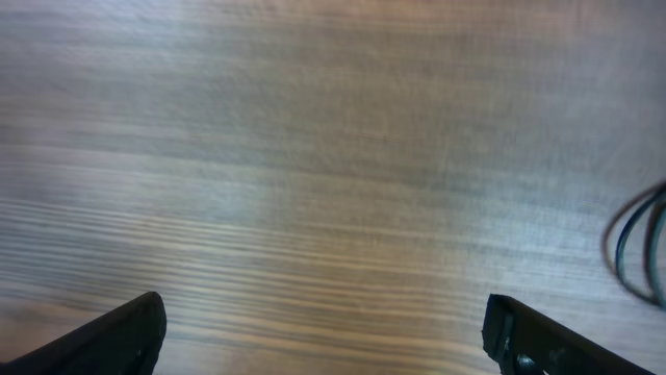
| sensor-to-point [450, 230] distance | 8.4in. |
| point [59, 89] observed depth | 7.7in. |
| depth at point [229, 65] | 7.0in. |
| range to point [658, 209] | 7.5in. |
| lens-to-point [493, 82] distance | 6.6in. |
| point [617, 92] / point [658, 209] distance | 3.1in. |
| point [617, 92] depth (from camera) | 6.4in. |
